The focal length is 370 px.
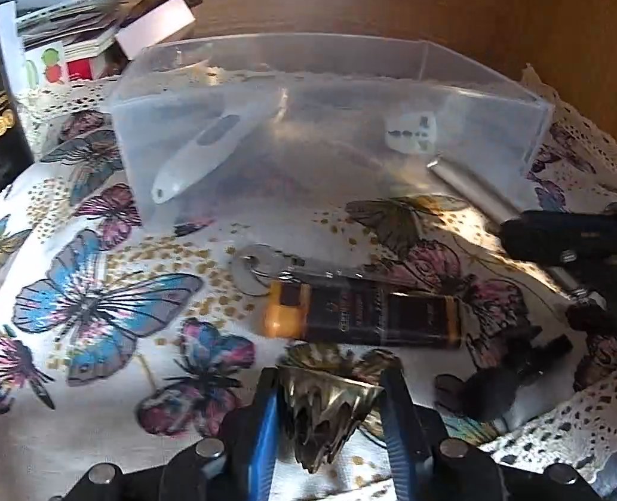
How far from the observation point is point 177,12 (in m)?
0.276

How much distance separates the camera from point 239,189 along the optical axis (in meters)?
0.186

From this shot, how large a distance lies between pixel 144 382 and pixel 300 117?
0.130 meters

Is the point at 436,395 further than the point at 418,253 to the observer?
No

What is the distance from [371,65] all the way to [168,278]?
26.5cm

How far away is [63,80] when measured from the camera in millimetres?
245

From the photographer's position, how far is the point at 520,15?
0.378 metres

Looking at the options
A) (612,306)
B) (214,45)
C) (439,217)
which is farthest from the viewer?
(214,45)

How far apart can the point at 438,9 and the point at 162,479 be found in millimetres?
535

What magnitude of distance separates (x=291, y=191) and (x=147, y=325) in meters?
0.102

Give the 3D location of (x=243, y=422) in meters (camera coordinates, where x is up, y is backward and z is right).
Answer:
(-0.043, -0.085, -0.017)

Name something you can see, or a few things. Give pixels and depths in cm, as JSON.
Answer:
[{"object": "butterfly tablecloth", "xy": [106, 307], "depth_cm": 14.4}, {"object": "white thermometer-like stick", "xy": [202, 152], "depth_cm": 16.3}, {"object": "white cube", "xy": [411, 131], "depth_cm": 18.3}, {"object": "orange cap", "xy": [286, 316], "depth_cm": 13.6}, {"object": "small fluted metal mould", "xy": [330, 409], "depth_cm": 10.0}, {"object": "key", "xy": [252, 274], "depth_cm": 16.3}]

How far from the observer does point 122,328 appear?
137 millimetres

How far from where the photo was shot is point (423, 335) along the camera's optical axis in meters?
0.133

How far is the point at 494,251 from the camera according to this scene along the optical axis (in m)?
0.187

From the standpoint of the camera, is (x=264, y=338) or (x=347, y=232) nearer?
(x=264, y=338)

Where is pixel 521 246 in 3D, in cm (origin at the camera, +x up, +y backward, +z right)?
(0.3, -13.7, 8.9)

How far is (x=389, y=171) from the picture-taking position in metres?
0.202
